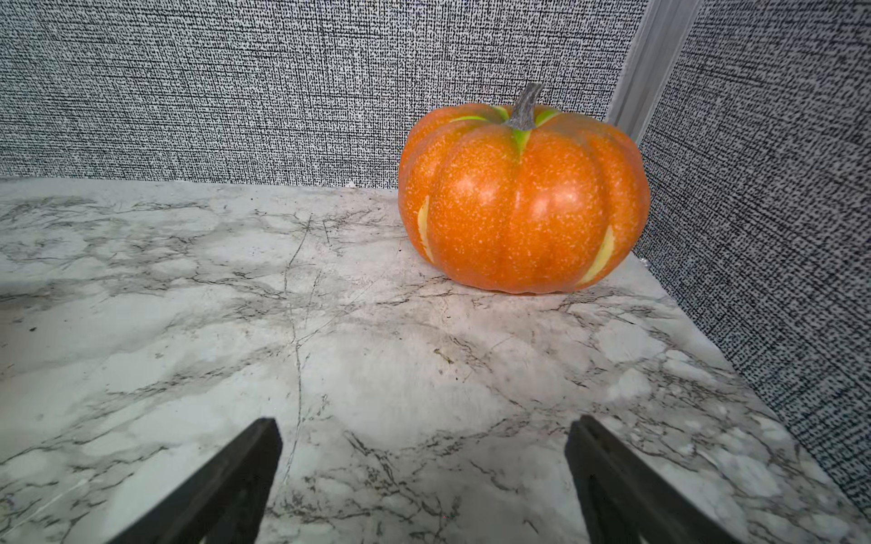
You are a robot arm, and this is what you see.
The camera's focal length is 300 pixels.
Prompt: In the direction the fingers point, how far is the pumpkin @ (518,212) ahead of the jaws?
Response: About 139 mm.

Prompt: End effector frame, image vertical: up or down toward the pumpkin @ (518,212)?
Response: Move up in the image.

Prompt: For alignment with the pumpkin @ (518,212), is a rightward move of the end effector required? Answer yes or no.
Response: yes

